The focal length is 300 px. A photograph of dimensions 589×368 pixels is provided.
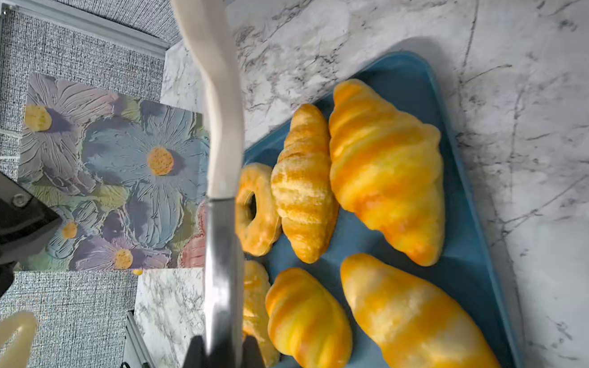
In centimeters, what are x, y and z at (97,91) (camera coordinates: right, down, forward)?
(-23.6, -10.5, 31.8)

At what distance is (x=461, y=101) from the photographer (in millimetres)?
238

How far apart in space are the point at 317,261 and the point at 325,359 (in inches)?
3.14

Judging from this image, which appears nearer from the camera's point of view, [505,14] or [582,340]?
[582,340]

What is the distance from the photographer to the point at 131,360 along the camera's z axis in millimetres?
754

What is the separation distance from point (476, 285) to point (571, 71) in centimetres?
12.3

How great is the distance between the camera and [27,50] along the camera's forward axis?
0.593 m

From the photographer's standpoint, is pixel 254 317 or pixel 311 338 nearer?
pixel 311 338

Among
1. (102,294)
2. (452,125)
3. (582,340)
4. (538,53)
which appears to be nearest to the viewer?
(582,340)

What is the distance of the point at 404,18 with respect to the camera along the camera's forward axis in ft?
0.901

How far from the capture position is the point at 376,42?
0.291 metres

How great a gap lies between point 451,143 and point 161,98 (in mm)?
721

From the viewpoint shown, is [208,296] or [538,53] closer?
[208,296]

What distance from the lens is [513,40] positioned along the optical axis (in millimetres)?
222

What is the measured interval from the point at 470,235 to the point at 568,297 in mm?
48

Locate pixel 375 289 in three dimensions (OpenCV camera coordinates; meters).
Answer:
(0.052, 0.068, 0.225)

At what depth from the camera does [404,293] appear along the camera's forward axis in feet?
0.708

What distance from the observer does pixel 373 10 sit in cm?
29.7

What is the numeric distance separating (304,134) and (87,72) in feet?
2.334

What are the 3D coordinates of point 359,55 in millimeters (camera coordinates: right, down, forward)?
(57, -114, 304)

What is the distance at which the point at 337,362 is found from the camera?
0.260 m

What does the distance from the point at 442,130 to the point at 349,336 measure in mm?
167

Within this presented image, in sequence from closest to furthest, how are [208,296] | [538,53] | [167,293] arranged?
[208,296]
[538,53]
[167,293]
